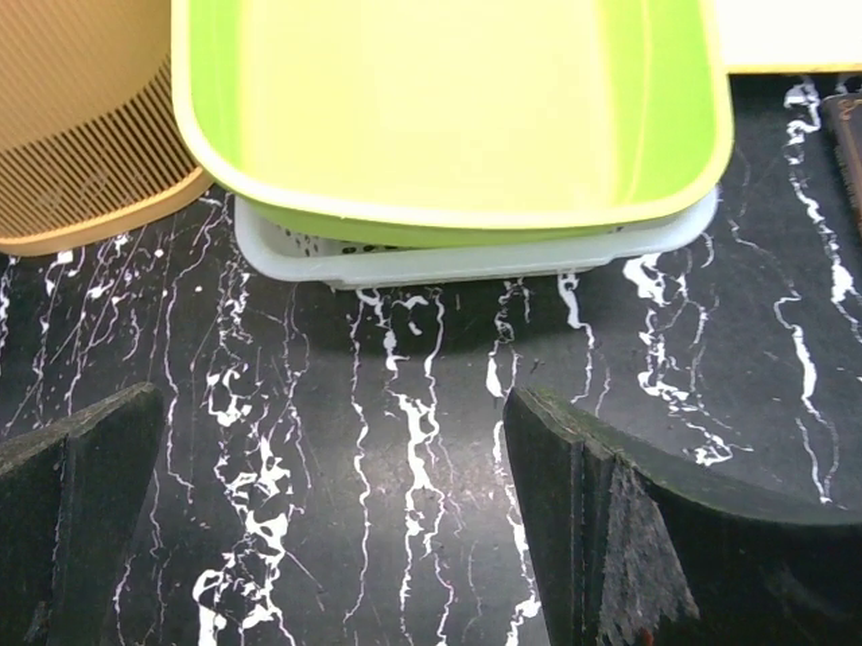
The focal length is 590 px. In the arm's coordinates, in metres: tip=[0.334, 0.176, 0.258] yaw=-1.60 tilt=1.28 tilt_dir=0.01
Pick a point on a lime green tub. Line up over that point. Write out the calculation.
Lime green tub: at (424, 121)
Spot straight below the gripper: (403, 502)
Offset right in the image: about 0.030 m
Offset up in the image: about 0.229 m
Image right, in the arm's axes = (cos(yaw), sin(yaw)) = (cos(-1.60), sin(-1.60)) = (-0.029, -1.000)
Image up, in the arm's axes = (-sin(yaw), cos(yaw)) = (1.000, -0.029)
Move = offset right * image right + offset up * image up = 0.030 * (-0.029, -1.000) + 0.229 * (1.000, -0.029) = (0.228, -0.037) m
Target = tip + move = (0.334, 0.176) + (0.228, -0.037) = (0.562, 0.139) m
Length of the move = sqrt(0.228^2 + (-0.037)^2) = 0.231 m
Already lined up (within 0.02 m)? 0.231 >= 0.02, so no
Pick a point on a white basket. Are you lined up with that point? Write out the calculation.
White basket: at (290, 256)
Spot straight below the gripper: (403, 502)
Offset right in the image: about -0.050 m
Offset up in the image: about 0.124 m
Image right, in the arm's axes = (cos(yaw), sin(yaw)) = (cos(-1.60), sin(-1.60)) = (-0.029, -1.000)
Image up, in the arm's axes = (-sin(yaw), cos(yaw)) = (1.000, -0.029)
Move = offset right * image right + offset up * image up = -0.050 * (-0.029, -1.000) + 0.124 * (1.000, -0.029) = (0.125, 0.046) m
Target = tip + move = (0.334, 0.176) + (0.125, 0.046) = (0.459, 0.222) m
Length of the move = sqrt(0.125^2 + 0.046^2) = 0.133 m
Lined up (within 0.02 m)? 0.133 >= 0.02, so no
